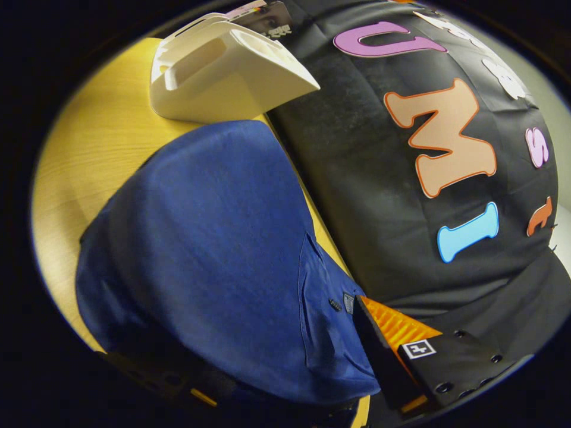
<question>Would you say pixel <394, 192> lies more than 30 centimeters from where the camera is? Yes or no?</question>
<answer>yes</answer>
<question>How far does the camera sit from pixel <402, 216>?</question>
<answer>About 47.8 centimeters from the camera.</answer>
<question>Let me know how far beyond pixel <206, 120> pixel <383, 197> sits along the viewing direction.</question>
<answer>It's 23.8 centimeters deeper.</answer>
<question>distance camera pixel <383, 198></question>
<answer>Roughly 47.6 centimeters from the viewpoint.</answer>
